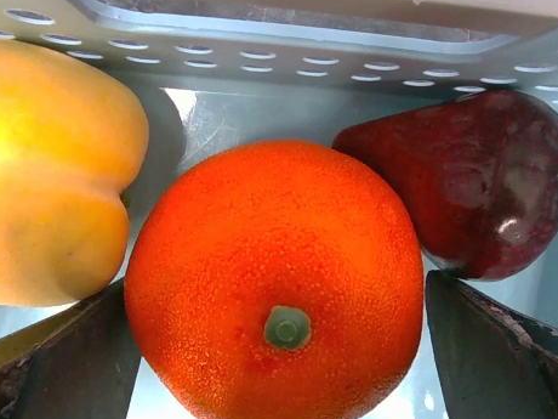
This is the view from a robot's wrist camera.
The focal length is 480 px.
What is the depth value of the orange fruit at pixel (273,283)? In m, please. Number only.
0.098
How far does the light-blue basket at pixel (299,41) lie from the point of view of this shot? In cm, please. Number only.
9.9
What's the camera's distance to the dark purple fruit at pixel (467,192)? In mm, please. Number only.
110
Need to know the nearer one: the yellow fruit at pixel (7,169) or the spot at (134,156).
yellow fruit at pixel (7,169)
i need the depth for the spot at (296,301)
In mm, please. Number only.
98
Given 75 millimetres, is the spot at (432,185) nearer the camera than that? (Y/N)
N
